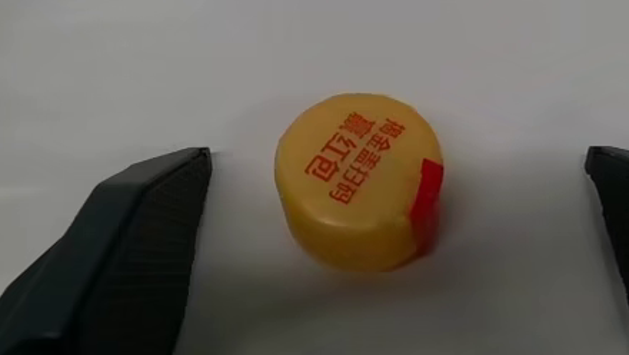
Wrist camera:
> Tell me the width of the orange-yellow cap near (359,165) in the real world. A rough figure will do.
3 centimeters
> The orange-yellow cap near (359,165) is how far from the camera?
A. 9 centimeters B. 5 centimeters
A
